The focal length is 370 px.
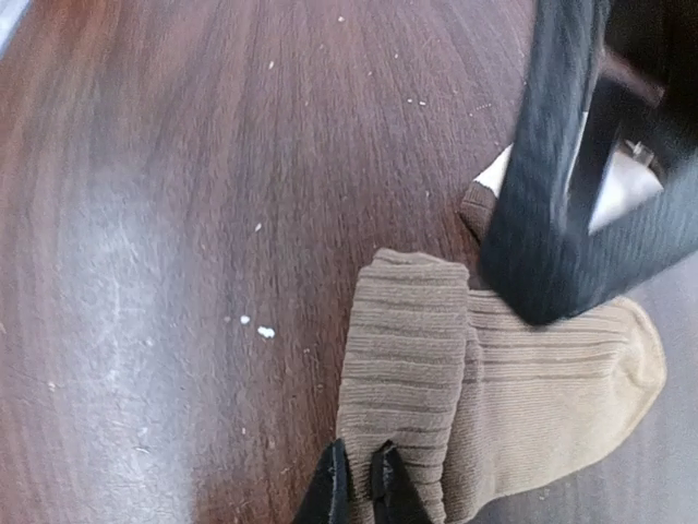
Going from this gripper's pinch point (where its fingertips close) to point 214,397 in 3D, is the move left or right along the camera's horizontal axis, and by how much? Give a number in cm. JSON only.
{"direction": "left", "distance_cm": 4.1}

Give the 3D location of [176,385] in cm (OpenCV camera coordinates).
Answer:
(-5.0, 3.6, 9.2)

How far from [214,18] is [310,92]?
0.200 ft

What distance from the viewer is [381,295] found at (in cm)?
9.8

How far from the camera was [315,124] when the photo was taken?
0.127m

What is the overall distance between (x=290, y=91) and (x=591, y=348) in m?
0.152

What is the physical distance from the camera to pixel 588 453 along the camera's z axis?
0.121 meters

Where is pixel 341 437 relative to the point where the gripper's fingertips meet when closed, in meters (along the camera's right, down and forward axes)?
(-0.005, -0.009, -0.005)

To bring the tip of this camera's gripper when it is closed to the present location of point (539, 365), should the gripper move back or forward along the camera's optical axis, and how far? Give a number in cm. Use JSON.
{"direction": "forward", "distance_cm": 3.1}

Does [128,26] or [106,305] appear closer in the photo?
[106,305]

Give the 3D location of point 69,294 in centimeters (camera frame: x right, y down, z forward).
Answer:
(-8.6, 1.0, 8.8)

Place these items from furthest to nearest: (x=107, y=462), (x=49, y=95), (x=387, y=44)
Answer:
(x=387, y=44), (x=49, y=95), (x=107, y=462)

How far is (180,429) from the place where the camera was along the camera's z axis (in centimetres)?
8.9

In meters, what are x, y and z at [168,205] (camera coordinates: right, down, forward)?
(-0.058, -0.017, 0.105)

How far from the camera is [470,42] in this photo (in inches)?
6.70

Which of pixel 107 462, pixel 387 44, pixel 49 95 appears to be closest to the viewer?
pixel 107 462

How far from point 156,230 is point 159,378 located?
44 mm

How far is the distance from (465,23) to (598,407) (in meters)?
0.206

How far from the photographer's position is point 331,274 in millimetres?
114

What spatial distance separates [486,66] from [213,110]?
0.138 metres

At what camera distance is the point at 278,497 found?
9.1cm

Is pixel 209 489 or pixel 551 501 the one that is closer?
pixel 209 489

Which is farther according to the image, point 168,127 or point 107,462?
point 168,127

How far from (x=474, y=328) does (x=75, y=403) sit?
13.4 centimetres

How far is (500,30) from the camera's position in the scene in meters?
0.185

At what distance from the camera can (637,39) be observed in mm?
61

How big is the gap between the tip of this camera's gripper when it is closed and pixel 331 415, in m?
0.016
